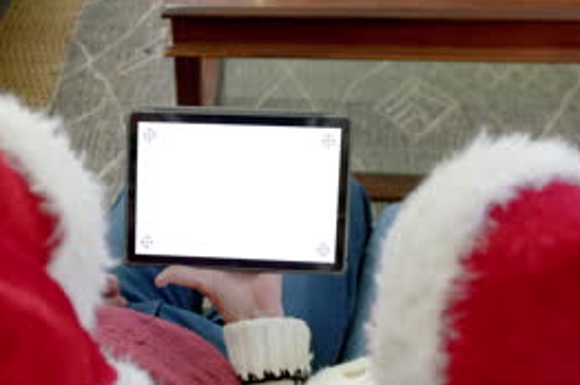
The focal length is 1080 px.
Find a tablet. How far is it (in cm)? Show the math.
Location: (237, 189)
Opposite edges: (129, 182), (346, 198)
Size in pixels = √((346 - 129)² + (198 - 182)²) = 218 px
True size ≈ 24.5 cm
Depth = focal length × true size / size in pixels = 1080 × 24.5 / 218 = 121.4 cm
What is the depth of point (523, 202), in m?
0.783
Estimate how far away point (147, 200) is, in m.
1.234
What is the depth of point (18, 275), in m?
0.757
